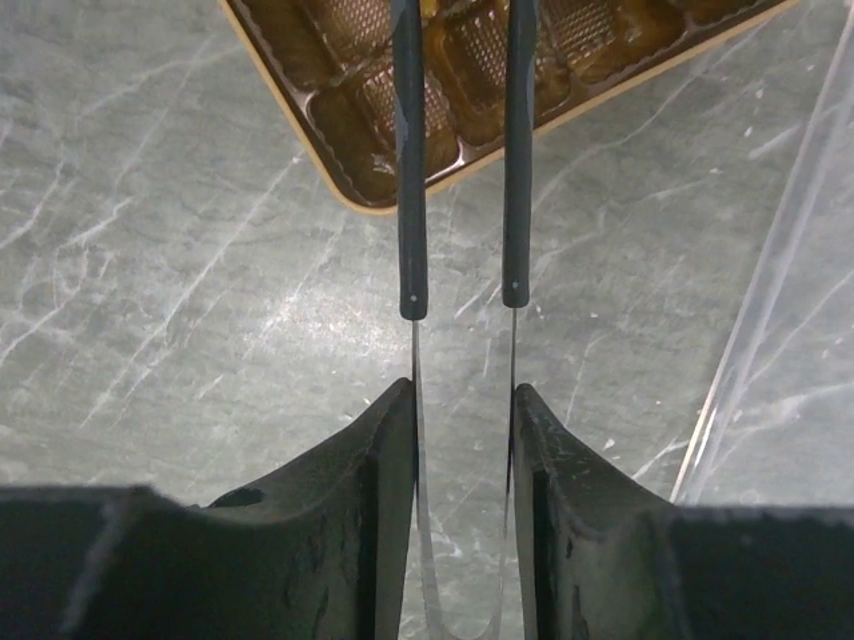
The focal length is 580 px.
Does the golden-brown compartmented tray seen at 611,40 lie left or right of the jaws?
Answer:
Right.
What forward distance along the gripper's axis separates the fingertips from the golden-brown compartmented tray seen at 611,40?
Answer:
14.5 cm.
